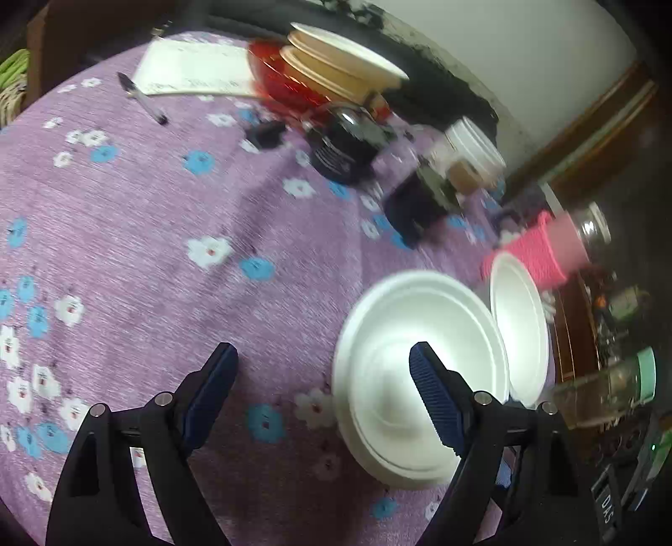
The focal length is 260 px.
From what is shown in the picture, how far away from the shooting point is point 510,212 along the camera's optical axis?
0.373 metres

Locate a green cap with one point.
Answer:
(646, 375)

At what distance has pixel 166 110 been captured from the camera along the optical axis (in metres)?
0.170

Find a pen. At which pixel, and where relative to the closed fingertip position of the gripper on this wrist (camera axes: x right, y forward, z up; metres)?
[143,99], offset (-0.174, 0.030, 0.205)

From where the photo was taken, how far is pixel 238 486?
93mm

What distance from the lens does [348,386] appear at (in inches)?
4.31

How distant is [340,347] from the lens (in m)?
0.117

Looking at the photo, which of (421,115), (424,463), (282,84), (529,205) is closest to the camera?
(424,463)

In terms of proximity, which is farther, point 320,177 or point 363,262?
point 320,177

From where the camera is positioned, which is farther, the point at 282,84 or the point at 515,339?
the point at 515,339

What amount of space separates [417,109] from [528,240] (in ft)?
3.505

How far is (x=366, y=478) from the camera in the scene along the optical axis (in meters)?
0.122

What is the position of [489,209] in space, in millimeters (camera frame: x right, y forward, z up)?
(323, 413, 127)

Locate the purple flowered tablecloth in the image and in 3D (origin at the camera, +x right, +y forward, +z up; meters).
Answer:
(147,219), at (-0.108, 0.131, 0.035)

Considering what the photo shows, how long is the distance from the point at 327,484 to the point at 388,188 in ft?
0.874

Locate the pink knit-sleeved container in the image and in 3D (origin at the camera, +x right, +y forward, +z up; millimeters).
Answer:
(542, 248), at (242, 207, 29)

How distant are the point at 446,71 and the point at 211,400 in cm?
152.6

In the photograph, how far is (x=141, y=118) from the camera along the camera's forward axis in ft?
0.506

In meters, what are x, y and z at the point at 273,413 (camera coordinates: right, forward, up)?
(-0.026, 0.120, -0.072)

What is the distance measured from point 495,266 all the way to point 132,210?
0.899 ft

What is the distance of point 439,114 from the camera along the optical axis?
0.974 metres

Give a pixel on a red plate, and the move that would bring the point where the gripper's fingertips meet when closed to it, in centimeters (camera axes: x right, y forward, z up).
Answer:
(269, 74), offset (-5.2, 6.3, 23.1)
